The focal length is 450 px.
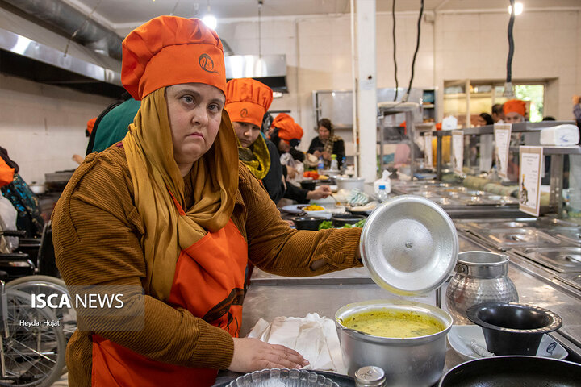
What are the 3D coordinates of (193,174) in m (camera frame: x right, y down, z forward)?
(-0.28, -0.05, 1.29)

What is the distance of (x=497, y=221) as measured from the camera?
8.05ft

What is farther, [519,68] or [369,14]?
[519,68]

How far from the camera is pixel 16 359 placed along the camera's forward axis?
314 centimetres

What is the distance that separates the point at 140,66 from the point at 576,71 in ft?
32.5

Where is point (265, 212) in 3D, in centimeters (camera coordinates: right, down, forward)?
(-8, 6, 145)

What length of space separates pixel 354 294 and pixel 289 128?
3.95 m

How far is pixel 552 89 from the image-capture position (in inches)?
354

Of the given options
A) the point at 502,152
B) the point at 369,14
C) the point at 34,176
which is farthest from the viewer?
the point at 34,176

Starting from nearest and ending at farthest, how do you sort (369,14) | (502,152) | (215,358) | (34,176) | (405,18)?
(215,358)
(502,152)
(369,14)
(34,176)
(405,18)

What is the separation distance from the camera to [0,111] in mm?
5191

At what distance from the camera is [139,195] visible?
1.06 m

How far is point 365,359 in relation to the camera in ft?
2.84

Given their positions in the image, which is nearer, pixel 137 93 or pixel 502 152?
pixel 137 93

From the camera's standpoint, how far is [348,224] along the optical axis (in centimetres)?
211

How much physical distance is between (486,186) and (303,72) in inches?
239

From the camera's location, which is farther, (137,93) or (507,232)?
(507,232)

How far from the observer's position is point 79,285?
0.98m

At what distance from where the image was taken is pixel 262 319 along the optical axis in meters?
1.29

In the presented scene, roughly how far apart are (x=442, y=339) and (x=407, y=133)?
444cm

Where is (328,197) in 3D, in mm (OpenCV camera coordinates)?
(287, 33, 3385)

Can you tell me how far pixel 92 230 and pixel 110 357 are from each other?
32 centimetres

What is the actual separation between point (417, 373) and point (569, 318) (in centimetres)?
58
